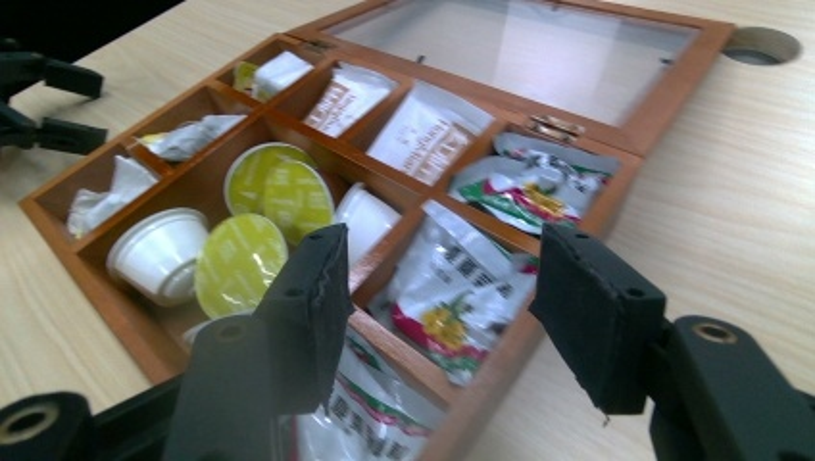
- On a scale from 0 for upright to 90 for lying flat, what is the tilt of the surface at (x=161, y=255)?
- About 59 deg.
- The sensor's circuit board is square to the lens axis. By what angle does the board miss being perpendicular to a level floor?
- About 52 deg.
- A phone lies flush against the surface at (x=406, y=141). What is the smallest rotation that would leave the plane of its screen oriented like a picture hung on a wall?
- About 74 deg.
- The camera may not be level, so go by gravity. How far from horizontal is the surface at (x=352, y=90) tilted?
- About 16 deg.
